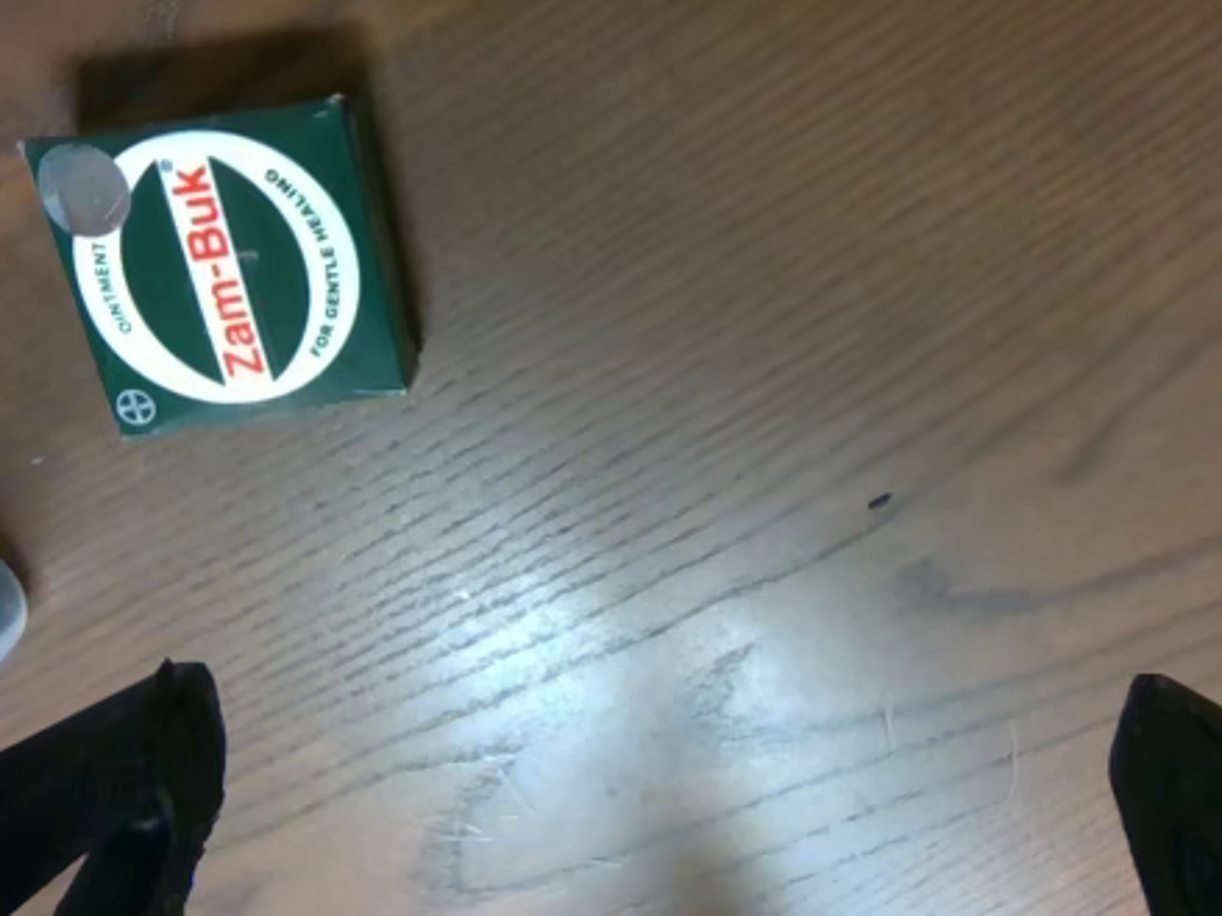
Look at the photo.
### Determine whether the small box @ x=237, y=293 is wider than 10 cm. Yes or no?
no

